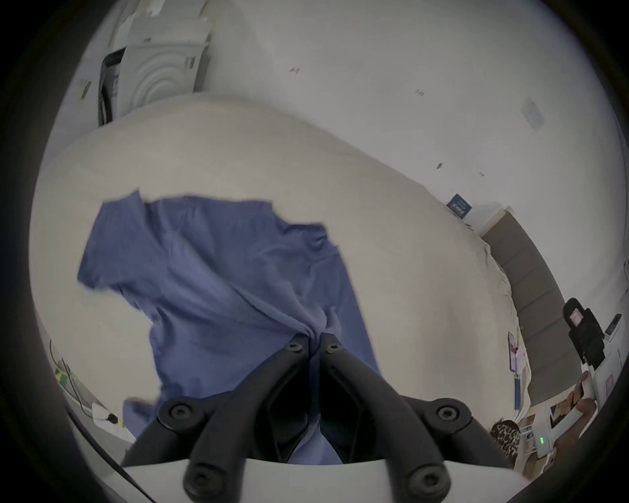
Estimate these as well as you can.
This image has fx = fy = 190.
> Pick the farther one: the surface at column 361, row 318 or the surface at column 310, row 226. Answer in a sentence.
As for the surface at column 361, row 318 and the surface at column 310, row 226, the farther away is the surface at column 310, row 226.
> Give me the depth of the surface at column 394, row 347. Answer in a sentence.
Measured from the camera, the surface at column 394, row 347 is 25.6 cm away.
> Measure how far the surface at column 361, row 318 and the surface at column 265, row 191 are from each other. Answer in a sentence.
The 3D distance between the surface at column 361, row 318 and the surface at column 265, row 191 comes to 28.5 cm.
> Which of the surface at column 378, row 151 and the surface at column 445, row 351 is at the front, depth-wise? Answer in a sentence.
Of the surface at column 445, row 351 and the surface at column 378, row 151, the one nearer the lens is the surface at column 445, row 351.
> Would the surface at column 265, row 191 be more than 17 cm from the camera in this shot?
Yes.
